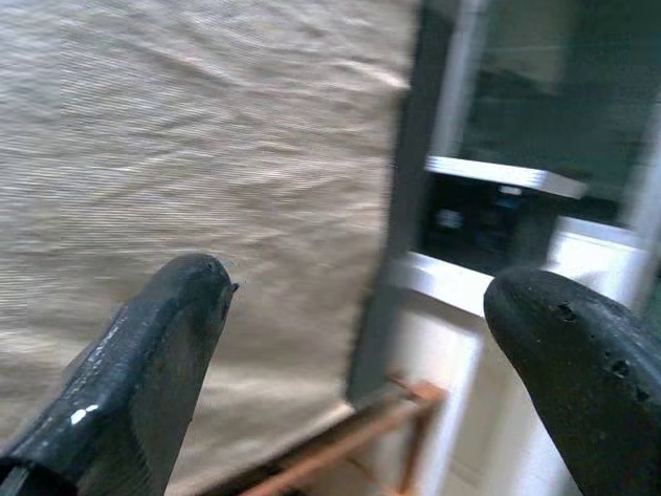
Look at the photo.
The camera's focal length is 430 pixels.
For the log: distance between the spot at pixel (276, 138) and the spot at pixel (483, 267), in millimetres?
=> 445
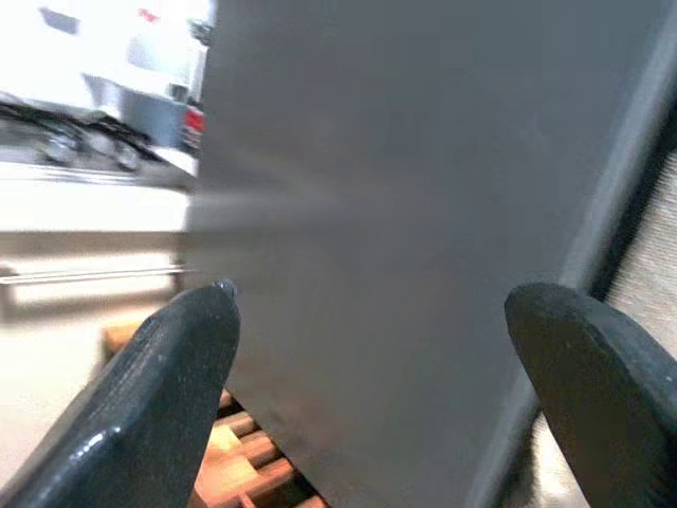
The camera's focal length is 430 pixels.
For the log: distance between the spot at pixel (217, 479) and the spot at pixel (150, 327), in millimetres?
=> 366
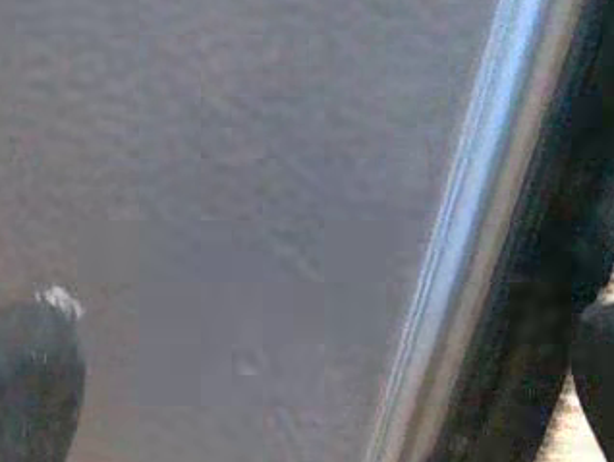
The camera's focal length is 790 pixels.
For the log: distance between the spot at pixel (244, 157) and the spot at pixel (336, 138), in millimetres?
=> 16
